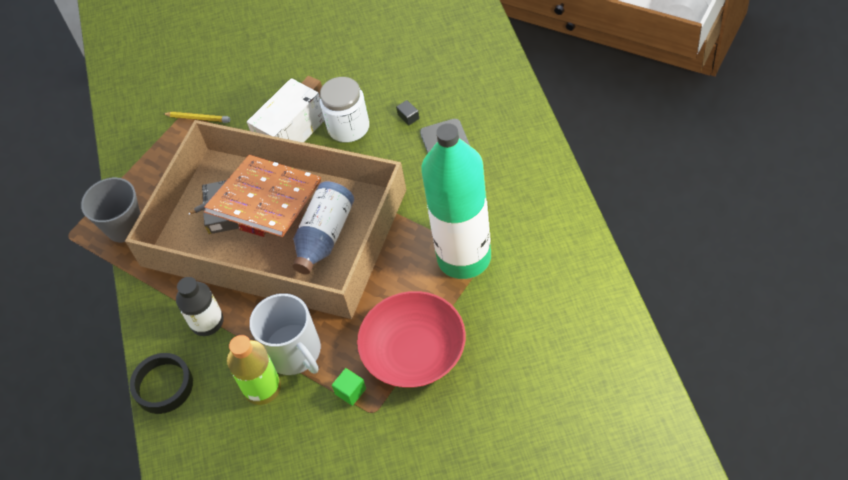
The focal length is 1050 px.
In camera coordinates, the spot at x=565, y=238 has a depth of 5.6 feet.
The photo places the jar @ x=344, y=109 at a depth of 5.8 feet.
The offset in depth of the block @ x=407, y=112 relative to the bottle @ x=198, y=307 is 0.8 feet.
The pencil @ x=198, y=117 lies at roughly 6.3 feet from the camera.
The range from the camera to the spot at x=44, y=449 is 8.4 feet.
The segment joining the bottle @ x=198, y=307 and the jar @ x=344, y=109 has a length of 1.4 feet.
